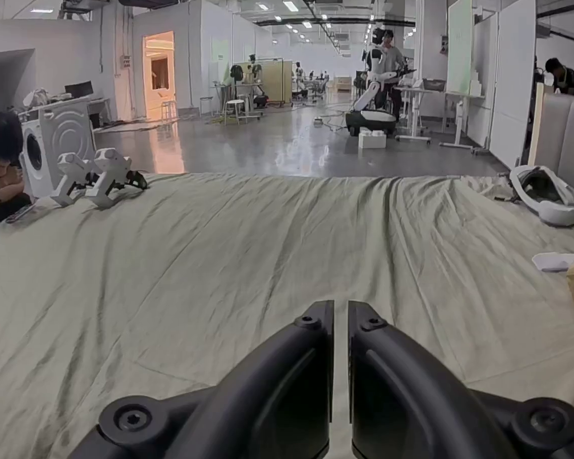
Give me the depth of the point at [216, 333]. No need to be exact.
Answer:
Its depth is about 40 centimeters.
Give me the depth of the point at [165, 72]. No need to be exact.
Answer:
Its depth is about 617 centimeters.
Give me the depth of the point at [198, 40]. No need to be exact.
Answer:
Its depth is about 559 centimeters.
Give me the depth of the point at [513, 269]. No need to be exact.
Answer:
Its depth is about 44 centimeters.
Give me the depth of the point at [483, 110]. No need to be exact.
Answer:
Its depth is about 277 centimeters.
